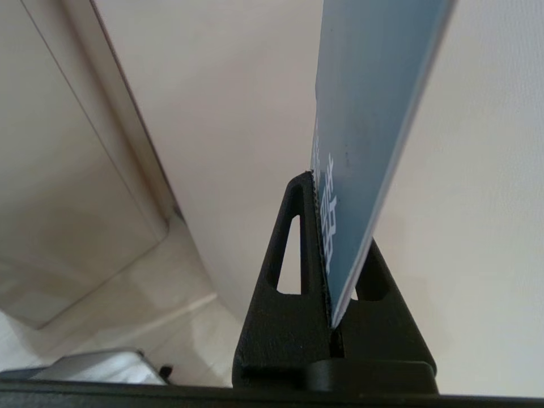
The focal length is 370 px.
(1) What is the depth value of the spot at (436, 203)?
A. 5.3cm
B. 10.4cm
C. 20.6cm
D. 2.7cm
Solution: C
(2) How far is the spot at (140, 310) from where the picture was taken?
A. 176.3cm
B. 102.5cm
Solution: B
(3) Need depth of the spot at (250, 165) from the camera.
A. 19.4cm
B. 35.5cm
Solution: B
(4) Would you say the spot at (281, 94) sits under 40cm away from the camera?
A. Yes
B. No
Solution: A
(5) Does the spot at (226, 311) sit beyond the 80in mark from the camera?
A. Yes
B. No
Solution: B
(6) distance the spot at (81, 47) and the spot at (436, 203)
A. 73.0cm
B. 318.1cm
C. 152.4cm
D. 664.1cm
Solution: A
